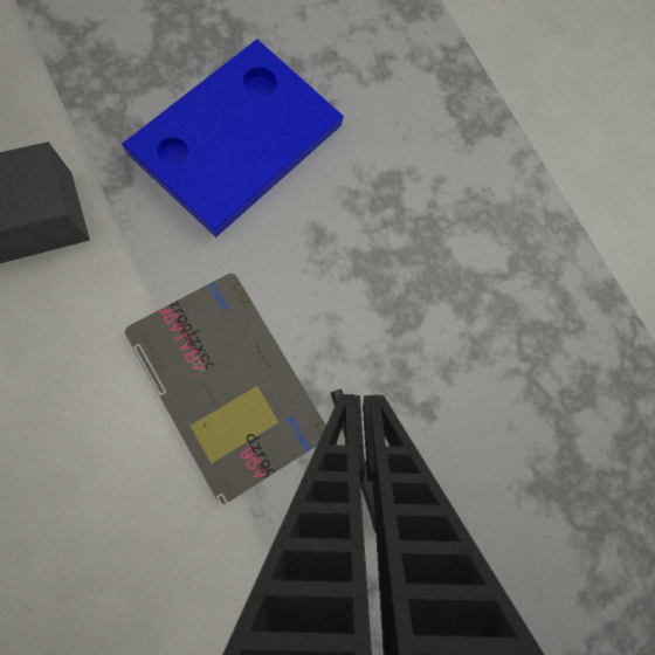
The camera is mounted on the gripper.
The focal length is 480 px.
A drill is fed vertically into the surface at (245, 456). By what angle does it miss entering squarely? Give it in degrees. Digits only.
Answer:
0
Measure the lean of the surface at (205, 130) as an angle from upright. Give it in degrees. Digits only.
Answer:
90
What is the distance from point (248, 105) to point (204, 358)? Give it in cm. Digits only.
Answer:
12.2
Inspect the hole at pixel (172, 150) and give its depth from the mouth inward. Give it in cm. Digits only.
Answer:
0.6
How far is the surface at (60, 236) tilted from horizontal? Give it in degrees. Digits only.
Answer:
90
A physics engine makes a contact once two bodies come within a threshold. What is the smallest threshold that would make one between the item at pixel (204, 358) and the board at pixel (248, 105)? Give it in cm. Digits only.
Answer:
1.9
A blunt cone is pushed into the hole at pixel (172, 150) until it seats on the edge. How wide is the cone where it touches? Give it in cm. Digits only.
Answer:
1.4
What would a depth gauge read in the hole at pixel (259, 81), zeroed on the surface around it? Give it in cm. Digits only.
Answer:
0.7
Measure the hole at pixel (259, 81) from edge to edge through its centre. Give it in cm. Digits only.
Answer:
1.6
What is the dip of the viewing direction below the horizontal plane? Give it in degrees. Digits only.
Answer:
75
